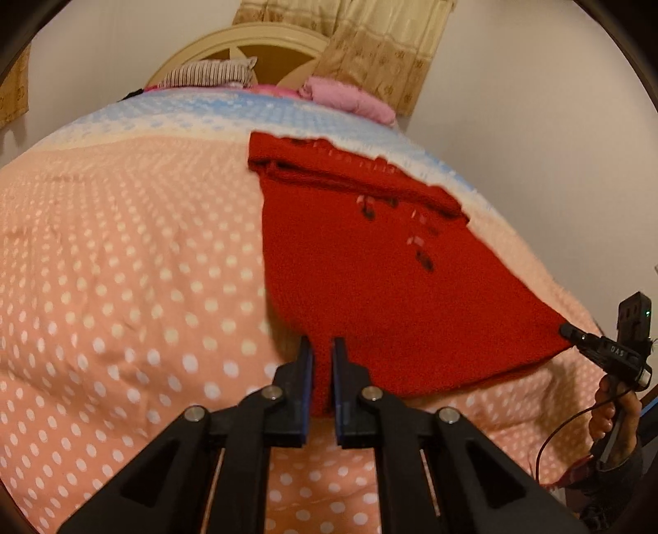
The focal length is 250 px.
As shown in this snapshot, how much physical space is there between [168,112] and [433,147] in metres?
2.143

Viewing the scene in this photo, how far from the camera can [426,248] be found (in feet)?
0.909

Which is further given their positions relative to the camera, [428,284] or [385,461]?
[428,284]

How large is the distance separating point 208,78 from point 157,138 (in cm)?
126.0

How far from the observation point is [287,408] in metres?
0.073

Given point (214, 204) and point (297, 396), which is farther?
point (214, 204)

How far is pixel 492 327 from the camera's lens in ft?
0.700

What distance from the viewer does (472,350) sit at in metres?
0.185

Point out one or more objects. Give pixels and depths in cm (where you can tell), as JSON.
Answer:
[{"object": "pink dotted bedspread", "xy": [123, 287], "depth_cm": 13.9}, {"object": "cream headboard", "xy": [246, 45]}, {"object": "pink folded blanket", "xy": [349, 98], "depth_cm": 114.8}, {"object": "small red knitted garment", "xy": [370, 287], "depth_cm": 20.1}, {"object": "striped pillow", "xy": [205, 74]}]

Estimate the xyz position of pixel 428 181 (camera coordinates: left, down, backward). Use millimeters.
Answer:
(-265, -245, -548)

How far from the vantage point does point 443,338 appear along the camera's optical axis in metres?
0.185

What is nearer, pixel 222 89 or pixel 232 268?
pixel 232 268

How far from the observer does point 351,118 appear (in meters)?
1.032

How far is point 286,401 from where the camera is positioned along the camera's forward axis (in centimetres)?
7.6

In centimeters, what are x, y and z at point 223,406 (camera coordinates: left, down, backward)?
(5.4, 6.9, -11.8)

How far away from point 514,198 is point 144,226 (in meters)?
1.823

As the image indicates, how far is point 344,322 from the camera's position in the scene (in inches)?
6.63

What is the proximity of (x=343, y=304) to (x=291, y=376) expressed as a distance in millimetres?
96
